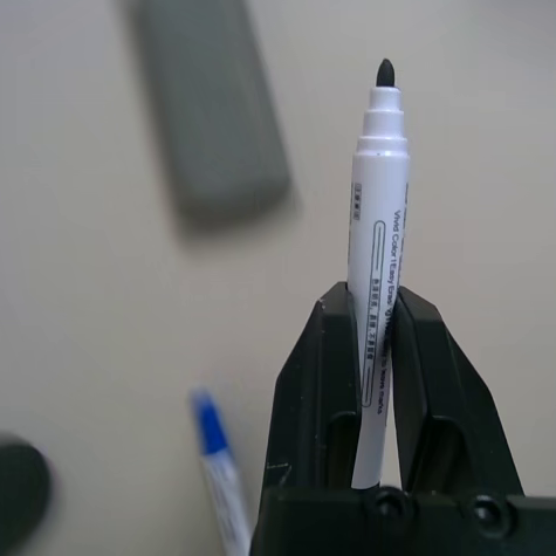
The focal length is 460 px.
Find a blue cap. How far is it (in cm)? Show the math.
Pixel: (205, 410)
Edges: (199, 394), (216, 451)
Size in the image = √((216 − 199)² + (451 − 394)²) = 59 px
True size ≈ 3.1 cm
Depth = focal length × true size ÷ size in the image = 460 × 3.1 ÷ 59 = 24.2 cm
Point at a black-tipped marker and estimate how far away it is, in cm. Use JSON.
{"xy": [384, 79], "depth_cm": 11.0}
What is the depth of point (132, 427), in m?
0.246
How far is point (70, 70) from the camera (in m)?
0.257
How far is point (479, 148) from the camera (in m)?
0.250
